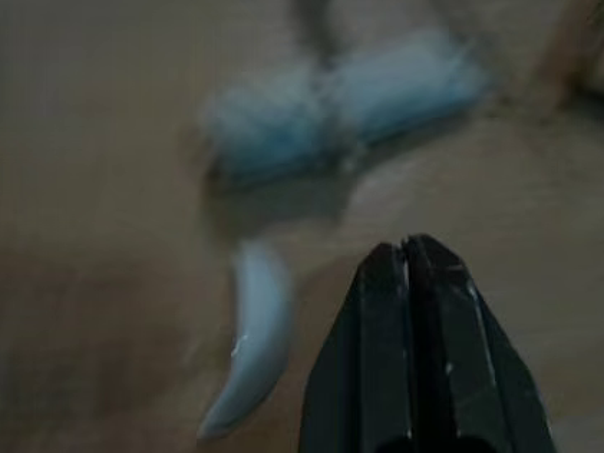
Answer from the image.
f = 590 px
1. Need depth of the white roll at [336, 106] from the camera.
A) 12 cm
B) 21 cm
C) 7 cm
A
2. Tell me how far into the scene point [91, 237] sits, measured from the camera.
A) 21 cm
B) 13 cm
B
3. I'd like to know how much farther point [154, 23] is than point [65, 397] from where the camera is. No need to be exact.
3 cm
